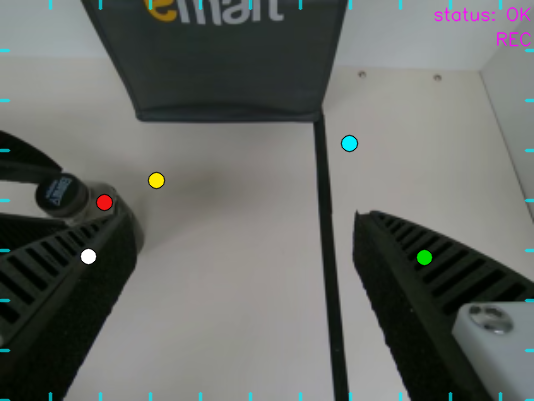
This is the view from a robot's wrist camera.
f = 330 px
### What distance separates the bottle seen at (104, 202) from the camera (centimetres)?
33.2

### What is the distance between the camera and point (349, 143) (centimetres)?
52.5

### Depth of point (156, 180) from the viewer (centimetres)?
48.3

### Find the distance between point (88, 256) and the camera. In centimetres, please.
8.7

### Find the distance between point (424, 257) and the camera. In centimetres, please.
8.5

